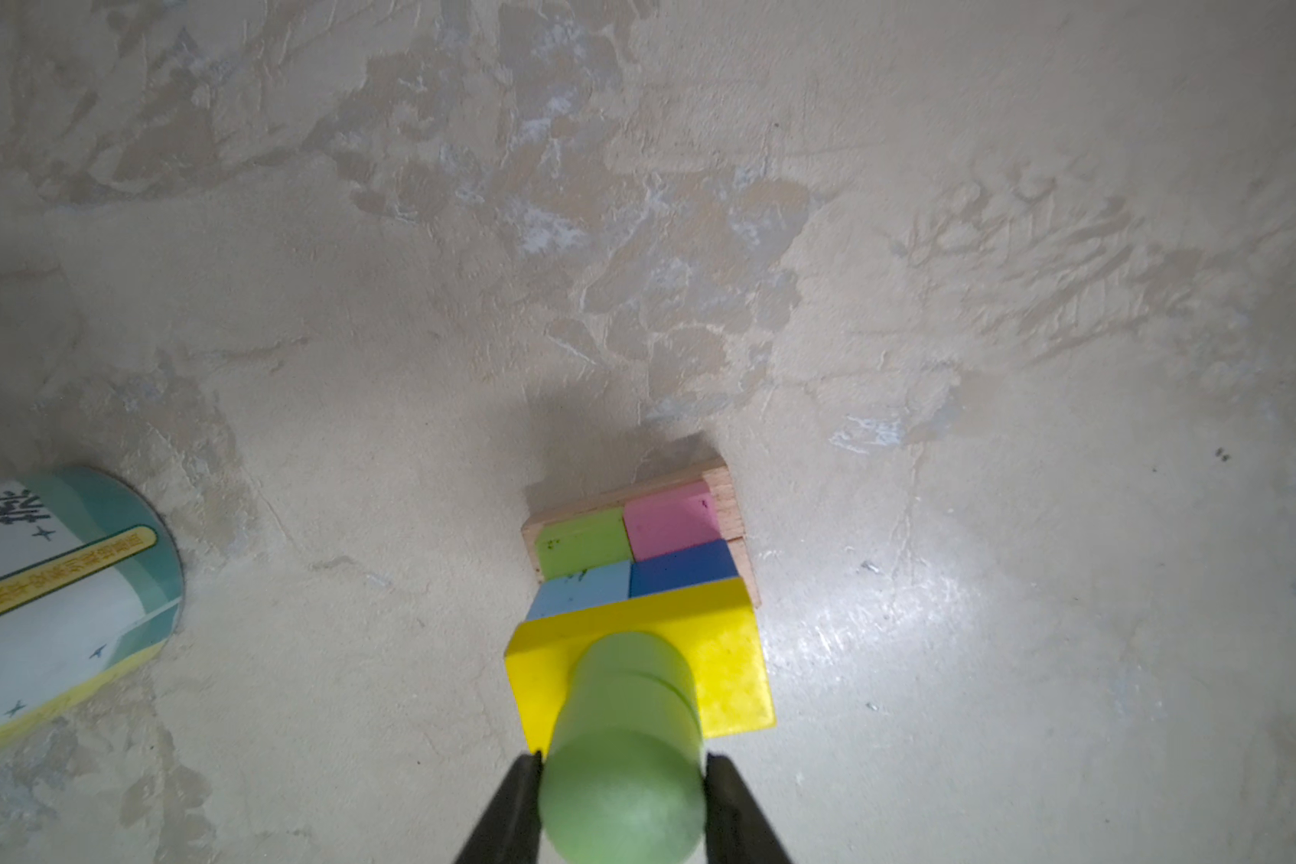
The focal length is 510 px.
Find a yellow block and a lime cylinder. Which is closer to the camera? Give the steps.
Yellow block: pixel (701, 617), depth: about 11.9 cm
Lime cylinder: pixel (624, 779), depth: about 8.8 cm
Depths: 8.8 < 11.9
Closer to the camera: lime cylinder
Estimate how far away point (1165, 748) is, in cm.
19.5
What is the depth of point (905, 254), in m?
0.173
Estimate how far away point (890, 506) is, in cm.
18.7
